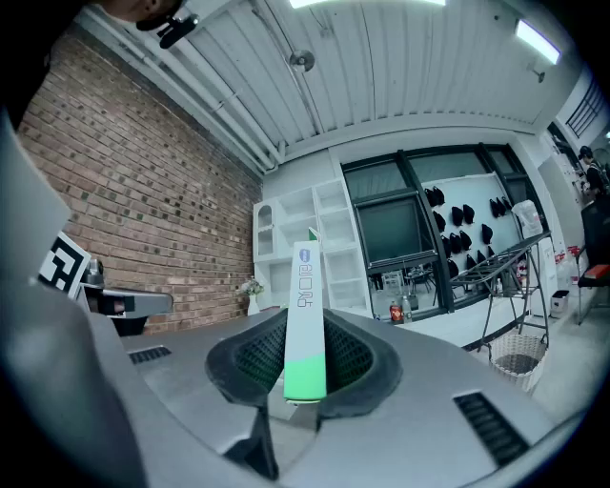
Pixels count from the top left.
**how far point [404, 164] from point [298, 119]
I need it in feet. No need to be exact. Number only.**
5

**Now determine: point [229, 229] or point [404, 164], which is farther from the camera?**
point [404, 164]

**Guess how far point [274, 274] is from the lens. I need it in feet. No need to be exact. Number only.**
5

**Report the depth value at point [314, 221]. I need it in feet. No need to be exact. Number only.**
4

